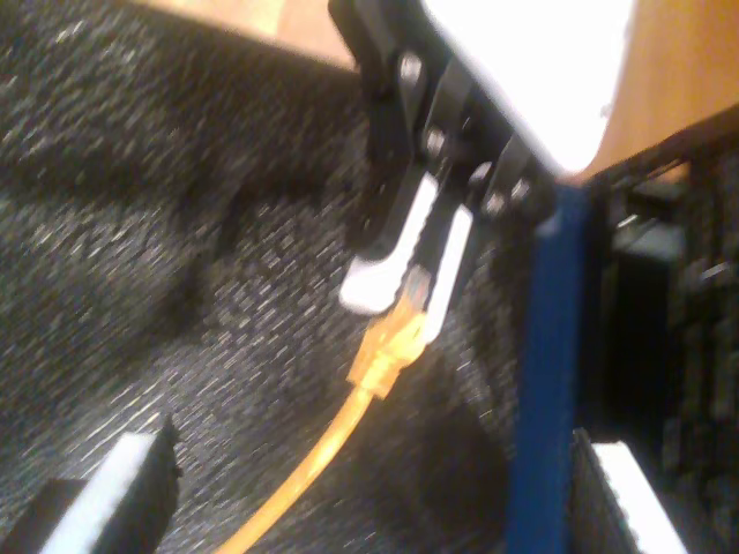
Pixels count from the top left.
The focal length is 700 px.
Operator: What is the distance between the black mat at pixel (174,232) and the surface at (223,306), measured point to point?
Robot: approximately 2.6 inches
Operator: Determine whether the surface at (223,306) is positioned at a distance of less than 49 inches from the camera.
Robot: yes
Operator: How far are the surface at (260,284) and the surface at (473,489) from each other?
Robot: approximately 9.7 inches
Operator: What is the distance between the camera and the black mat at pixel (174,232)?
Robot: approximately 20.6 inches
